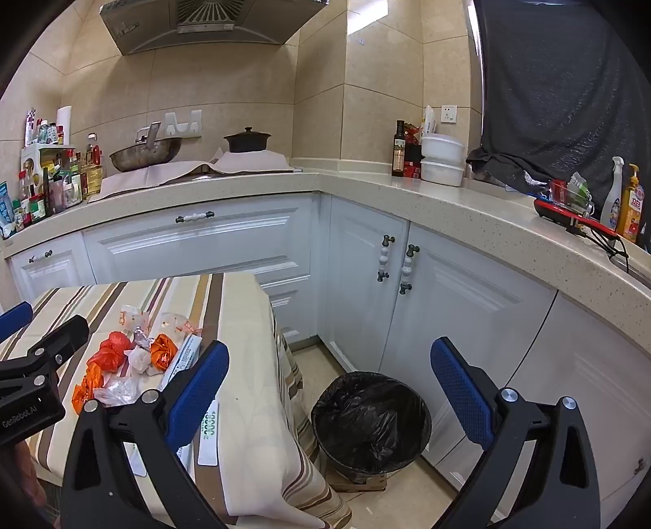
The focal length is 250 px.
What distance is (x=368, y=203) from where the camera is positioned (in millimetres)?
592

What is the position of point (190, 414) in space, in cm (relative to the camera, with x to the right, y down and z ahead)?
(-4.9, 4.9, 6.7)

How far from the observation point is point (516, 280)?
32.3 cm

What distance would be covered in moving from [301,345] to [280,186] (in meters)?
0.712

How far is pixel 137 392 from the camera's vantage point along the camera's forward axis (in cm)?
23.5

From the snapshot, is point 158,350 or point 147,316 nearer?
point 158,350

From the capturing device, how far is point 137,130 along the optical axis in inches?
30.50

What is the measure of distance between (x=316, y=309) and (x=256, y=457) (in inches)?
33.14

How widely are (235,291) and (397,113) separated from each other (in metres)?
0.976

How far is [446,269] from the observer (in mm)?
455

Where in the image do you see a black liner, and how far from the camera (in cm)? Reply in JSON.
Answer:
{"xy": [370, 419], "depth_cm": 55.4}

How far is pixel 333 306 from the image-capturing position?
3.001ft

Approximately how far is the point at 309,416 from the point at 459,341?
0.668 meters

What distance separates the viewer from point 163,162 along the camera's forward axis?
27.46 inches

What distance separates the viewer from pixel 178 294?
1.574ft

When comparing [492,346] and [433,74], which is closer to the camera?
[492,346]

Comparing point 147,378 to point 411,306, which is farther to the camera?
point 411,306

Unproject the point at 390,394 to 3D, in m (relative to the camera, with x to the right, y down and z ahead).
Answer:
(0.158, 0.308, 0.571)
